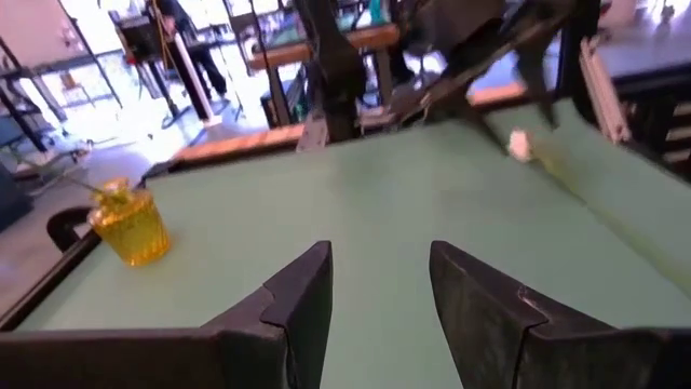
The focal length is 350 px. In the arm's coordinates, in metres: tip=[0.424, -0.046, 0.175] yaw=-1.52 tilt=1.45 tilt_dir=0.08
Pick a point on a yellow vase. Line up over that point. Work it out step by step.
Yellow vase: pixel (125, 220)
Spot straight below the gripper: below the picture
Gap right in the picture ≈ -0.293 m
Gap up in the picture ≈ 0.255 m
Picture right, in the arm's axes = (cos(yaw), sin(yaw)) = (cos(-1.52), sin(-1.52)) = (0.051, -0.999)
Picture up, in the arm's axes = (-sin(yaw), cos(yaw)) = (0.999, 0.051)
Move = gap right × picture right + gap up × picture up = -0.293 × (0.051, -0.999) + 0.255 × (0.999, 0.051) = (0.240, 0.306) m
Goal = tip + move = (0.424, -0.046) + (0.240, 0.306) = (0.664, 0.260) m
Length of the move = √(0.240² + 0.306²) = 0.389 m
Lined up to begin with (within 0.02 m)? 0.389 ≥ 0.02, so no
